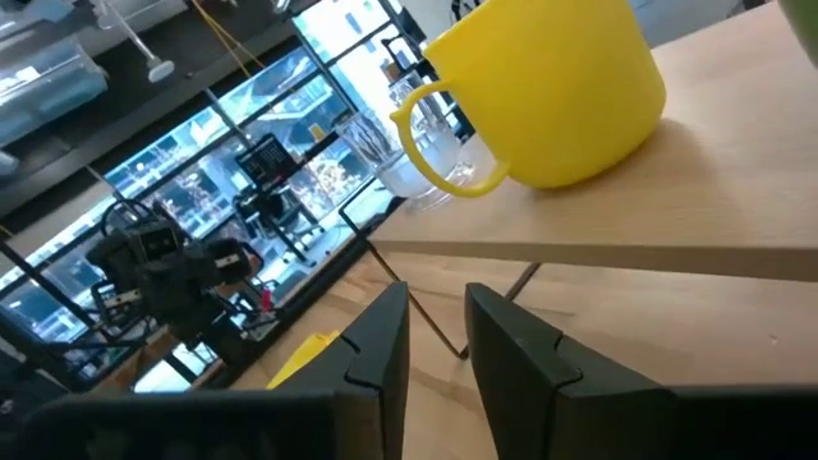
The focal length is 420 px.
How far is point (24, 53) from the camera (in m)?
3.12
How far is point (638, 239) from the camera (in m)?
0.14
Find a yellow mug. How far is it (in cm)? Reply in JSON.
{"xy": [543, 63], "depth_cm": 15.9}
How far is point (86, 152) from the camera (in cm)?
405.3
